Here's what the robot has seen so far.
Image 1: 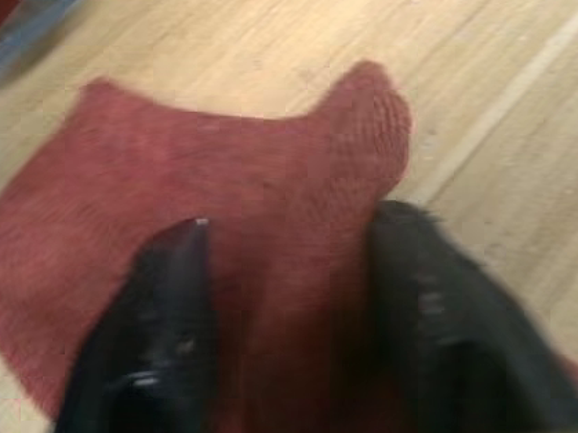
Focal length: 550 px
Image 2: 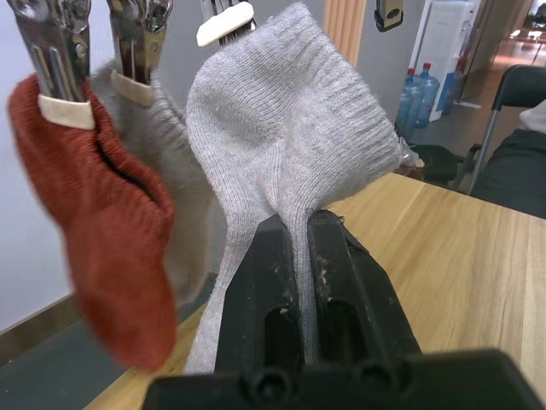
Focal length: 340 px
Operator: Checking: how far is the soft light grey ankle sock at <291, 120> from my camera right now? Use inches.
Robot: roughly 4.2 inches
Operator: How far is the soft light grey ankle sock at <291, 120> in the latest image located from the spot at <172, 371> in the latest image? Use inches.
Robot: roughly 8.8 inches
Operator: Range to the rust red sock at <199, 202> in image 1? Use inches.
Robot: roughly 4.5 inches
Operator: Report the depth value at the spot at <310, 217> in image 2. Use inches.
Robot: roughly 3.4 inches
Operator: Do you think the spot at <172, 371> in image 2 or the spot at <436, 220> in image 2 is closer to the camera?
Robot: the spot at <172, 371> in image 2
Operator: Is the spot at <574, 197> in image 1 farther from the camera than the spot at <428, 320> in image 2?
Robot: no
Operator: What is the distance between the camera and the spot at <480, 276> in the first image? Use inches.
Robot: roughly 3.1 inches
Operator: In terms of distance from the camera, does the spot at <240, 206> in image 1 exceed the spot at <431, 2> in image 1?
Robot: no
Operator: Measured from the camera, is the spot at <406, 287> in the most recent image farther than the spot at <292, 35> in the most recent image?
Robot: yes
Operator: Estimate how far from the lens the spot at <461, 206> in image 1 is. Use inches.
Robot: roughly 4.8 inches
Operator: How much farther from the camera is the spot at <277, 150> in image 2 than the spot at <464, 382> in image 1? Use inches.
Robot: 1.4 inches
